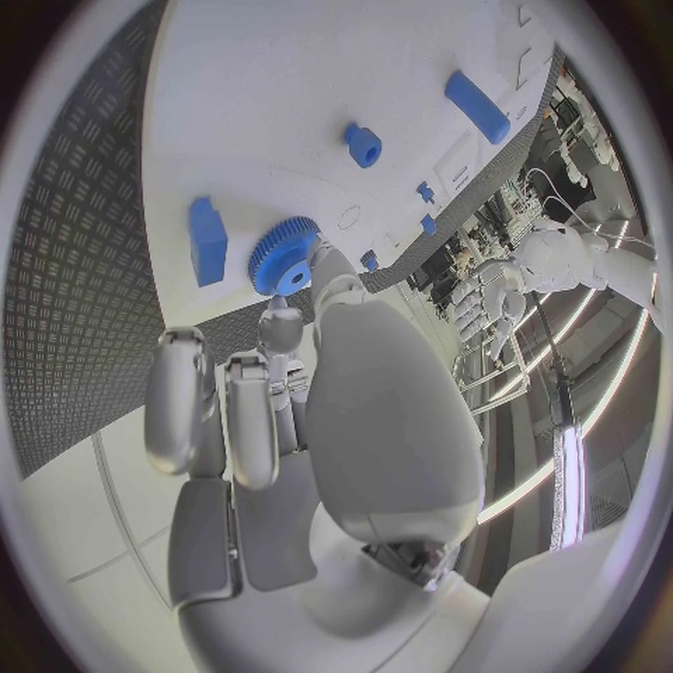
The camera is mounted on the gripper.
Euclidean distance the gear near <288, 258> to the blue block near <208, 239>: 6.2 centimetres.
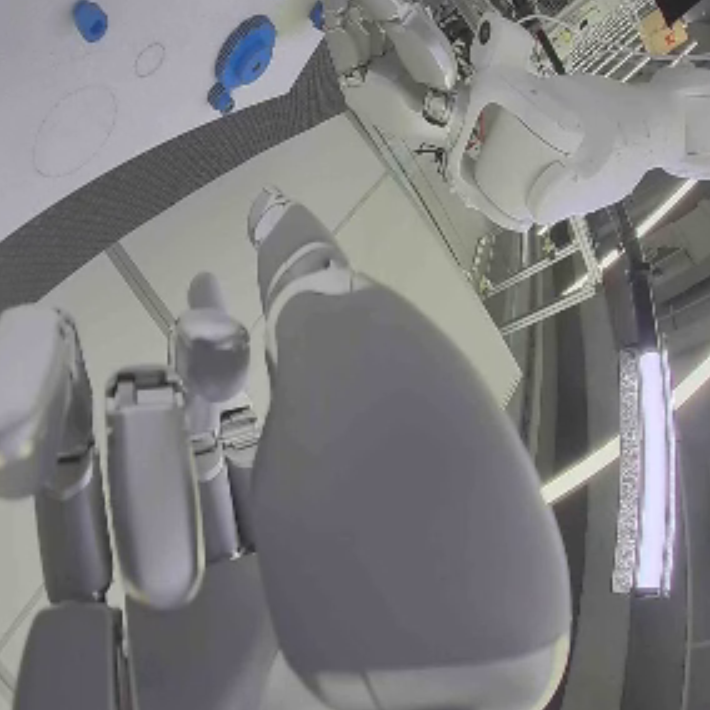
Euclidean distance the point at <391, 236> to the point at <116, 6>: 116.0 centimetres.
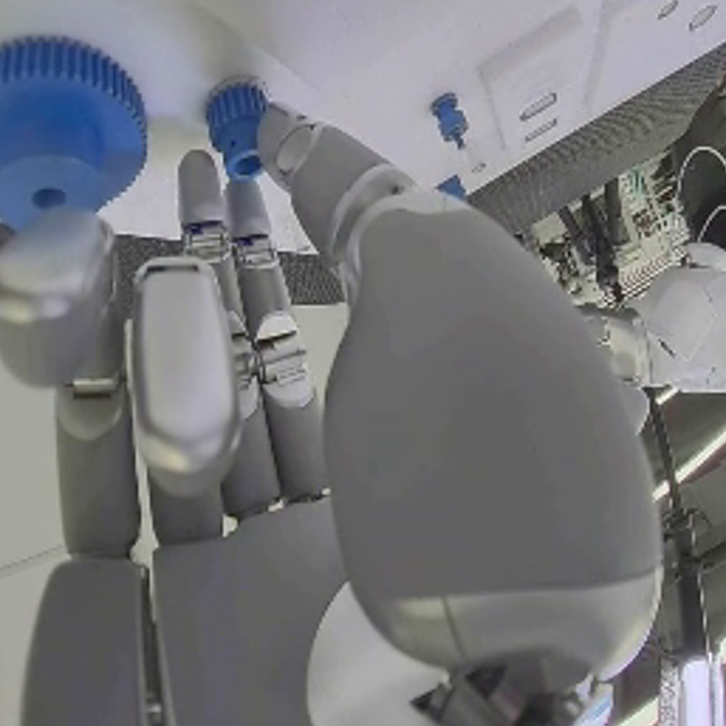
Euclidean distance the small blue gear near <235, 114> to the point at <622, 86>: 26.3 centimetres.
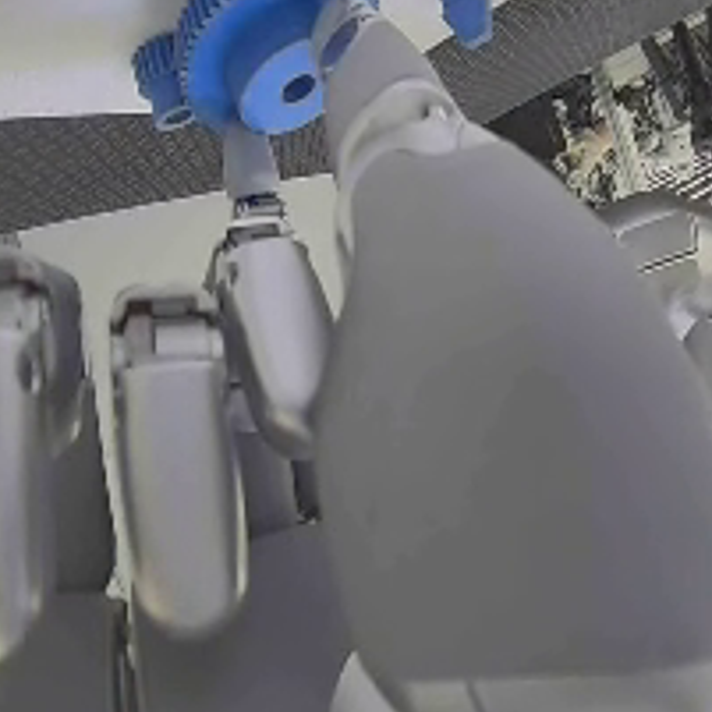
Euclidean distance the point at <8, 40> to the point at <19, 104>: 3.5 centimetres.
